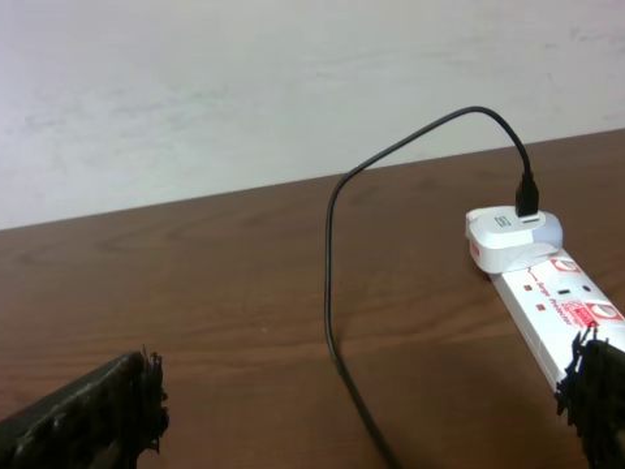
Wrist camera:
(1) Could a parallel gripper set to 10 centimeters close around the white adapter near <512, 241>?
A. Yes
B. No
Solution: A. Yes
